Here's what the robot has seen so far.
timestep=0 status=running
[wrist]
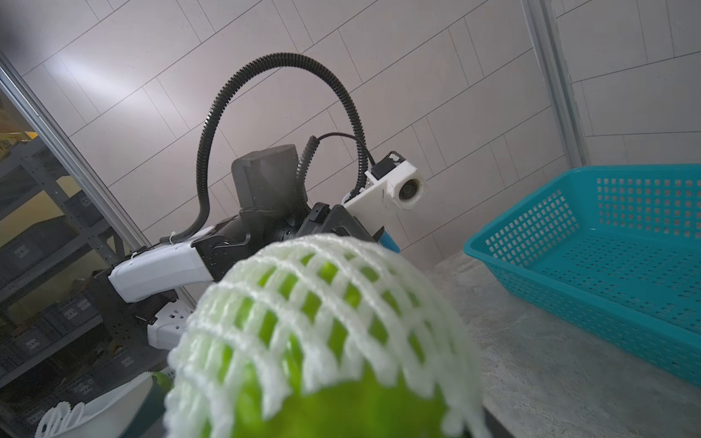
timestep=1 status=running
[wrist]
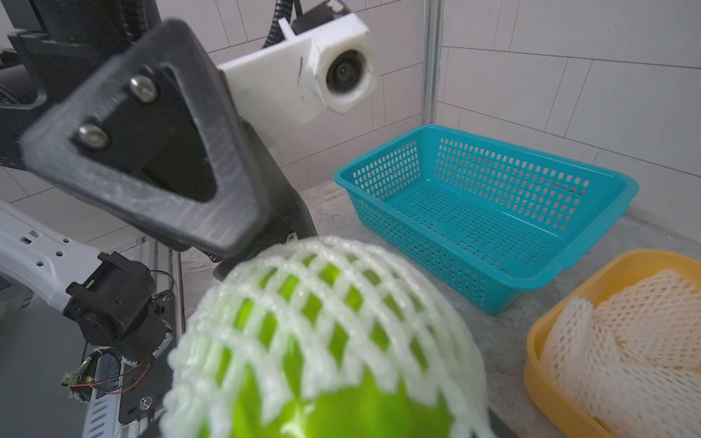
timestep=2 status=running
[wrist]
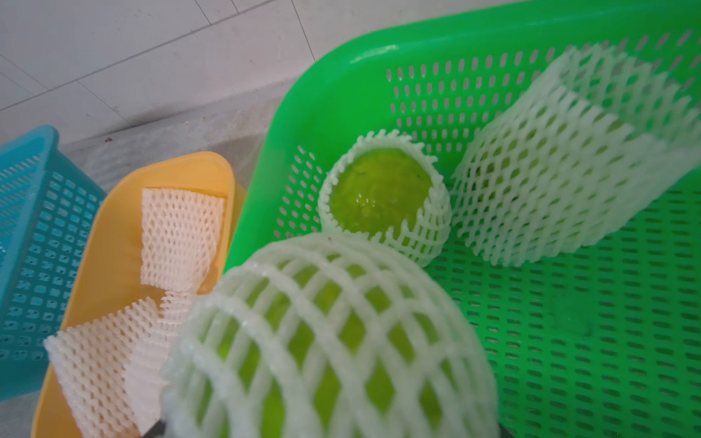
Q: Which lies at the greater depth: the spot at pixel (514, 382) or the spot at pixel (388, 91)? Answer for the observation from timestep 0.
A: the spot at pixel (388, 91)
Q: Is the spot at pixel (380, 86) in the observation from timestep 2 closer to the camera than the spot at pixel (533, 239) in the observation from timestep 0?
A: yes
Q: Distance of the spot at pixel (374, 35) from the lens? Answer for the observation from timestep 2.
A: approximately 18.7 cm
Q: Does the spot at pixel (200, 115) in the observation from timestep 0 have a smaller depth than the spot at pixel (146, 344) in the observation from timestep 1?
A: no
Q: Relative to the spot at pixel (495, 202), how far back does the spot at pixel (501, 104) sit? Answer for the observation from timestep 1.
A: approximately 11.0 cm
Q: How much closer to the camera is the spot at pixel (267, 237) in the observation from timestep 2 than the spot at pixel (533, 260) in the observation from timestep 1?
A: 28.6 cm
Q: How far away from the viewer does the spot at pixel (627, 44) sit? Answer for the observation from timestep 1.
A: approximately 46.3 cm
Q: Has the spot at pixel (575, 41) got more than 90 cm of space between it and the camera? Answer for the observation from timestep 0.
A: no
